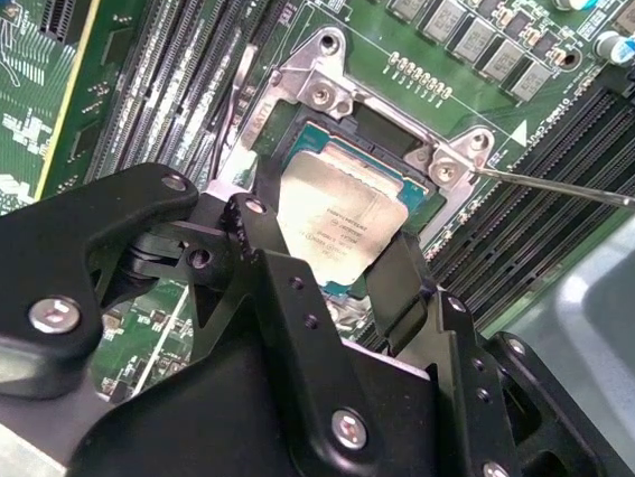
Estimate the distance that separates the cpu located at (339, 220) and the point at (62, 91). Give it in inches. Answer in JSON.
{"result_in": 3.8}
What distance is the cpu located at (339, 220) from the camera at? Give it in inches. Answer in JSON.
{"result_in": 5.8}
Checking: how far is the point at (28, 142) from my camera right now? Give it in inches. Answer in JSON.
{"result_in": 5.7}
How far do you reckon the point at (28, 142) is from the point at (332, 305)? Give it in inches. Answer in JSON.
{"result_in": 4.8}
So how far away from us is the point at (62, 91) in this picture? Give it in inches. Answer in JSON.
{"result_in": 5.4}
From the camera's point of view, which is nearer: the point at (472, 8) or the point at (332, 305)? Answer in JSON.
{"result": "point at (472, 8)"}
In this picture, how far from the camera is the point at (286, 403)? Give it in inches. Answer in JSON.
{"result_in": 2.6}
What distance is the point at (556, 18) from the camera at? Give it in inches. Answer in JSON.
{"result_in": 4.9}
